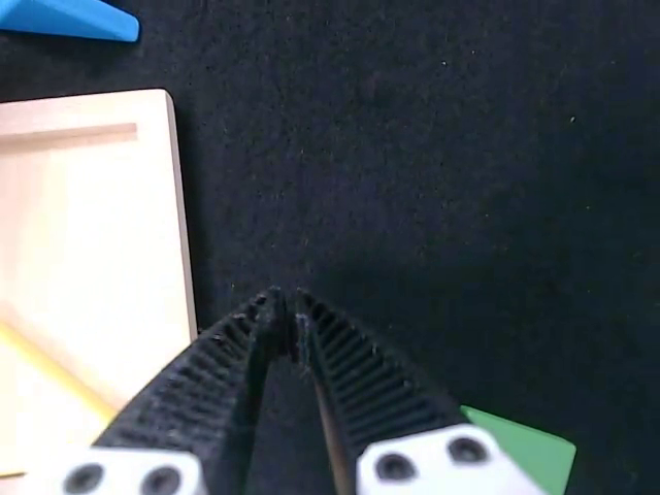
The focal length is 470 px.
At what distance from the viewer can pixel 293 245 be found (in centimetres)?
15.4

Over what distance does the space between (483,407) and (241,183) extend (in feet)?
0.35

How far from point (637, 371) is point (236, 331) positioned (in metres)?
0.14

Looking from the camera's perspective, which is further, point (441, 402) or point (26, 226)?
point (26, 226)

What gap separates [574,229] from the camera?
160 millimetres

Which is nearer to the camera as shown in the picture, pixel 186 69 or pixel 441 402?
pixel 441 402

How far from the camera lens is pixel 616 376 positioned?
15.5cm

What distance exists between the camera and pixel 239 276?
0.15m

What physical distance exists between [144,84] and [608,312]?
0.17 meters

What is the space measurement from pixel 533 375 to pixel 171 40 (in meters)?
0.17

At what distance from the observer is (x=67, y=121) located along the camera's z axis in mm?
153

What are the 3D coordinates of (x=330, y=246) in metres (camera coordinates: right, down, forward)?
(0.002, 0.002, 0.155)

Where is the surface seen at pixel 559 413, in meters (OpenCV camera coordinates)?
(0.077, 0.056, 0.153)

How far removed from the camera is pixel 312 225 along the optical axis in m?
0.15

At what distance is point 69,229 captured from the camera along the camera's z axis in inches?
5.95

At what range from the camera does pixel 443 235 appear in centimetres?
15.7

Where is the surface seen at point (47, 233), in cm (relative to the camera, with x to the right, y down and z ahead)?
(-8.9, -0.2, 15.1)

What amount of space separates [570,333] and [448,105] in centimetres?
8.7

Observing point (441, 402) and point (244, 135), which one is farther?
point (244, 135)

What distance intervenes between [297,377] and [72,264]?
0.264 ft

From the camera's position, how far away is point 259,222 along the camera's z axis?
0.508 ft
